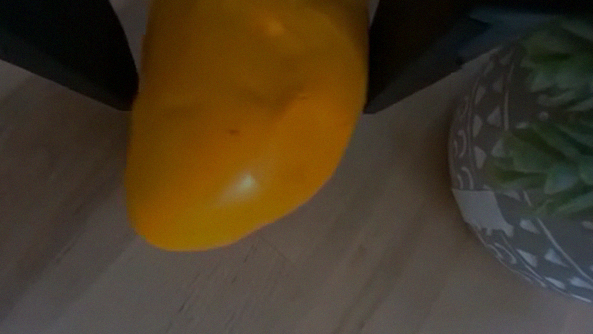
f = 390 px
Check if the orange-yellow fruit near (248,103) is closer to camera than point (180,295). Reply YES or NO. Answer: YES
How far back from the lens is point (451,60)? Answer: 2.9 inches
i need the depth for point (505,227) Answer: 4.3 inches
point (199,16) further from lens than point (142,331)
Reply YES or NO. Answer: NO
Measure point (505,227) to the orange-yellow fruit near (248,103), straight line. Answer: 3.1 inches
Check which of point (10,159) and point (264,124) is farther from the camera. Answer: Point (10,159)
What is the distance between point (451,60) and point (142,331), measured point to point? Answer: 4.1 inches
